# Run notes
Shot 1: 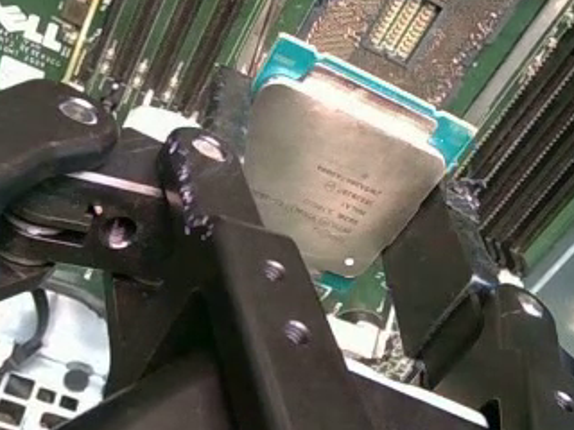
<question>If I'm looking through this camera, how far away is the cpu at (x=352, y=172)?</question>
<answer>0.143 meters</answer>
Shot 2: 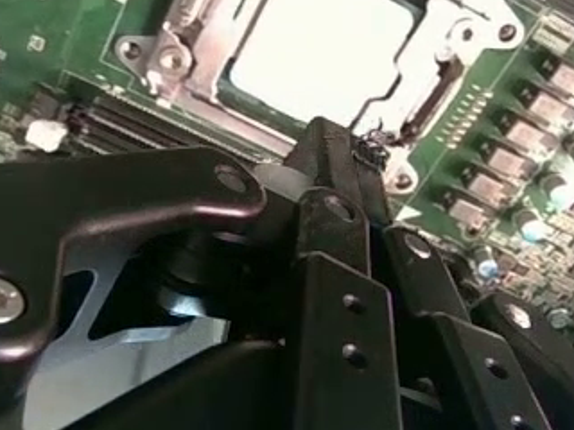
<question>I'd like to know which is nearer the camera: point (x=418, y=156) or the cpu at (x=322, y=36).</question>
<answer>the cpu at (x=322, y=36)</answer>
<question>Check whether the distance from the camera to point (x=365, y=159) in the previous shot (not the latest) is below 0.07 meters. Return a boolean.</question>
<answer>false</answer>
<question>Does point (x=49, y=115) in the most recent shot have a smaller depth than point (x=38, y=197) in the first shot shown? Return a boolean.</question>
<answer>false</answer>
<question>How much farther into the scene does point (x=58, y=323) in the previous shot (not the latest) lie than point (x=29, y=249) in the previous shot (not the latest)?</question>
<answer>0.191 meters</answer>
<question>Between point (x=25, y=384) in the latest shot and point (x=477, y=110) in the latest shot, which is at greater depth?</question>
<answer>point (x=477, y=110) in the latest shot</answer>
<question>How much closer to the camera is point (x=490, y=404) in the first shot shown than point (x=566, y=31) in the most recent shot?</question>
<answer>0.105 meters</answer>
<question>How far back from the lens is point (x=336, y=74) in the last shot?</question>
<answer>0.203 meters</answer>
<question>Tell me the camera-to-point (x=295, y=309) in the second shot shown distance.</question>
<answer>0.090 meters</answer>
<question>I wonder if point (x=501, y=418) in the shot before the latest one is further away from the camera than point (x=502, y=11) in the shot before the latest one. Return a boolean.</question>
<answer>false</answer>
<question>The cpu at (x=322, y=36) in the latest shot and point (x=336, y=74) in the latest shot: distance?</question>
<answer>0.012 meters</answer>
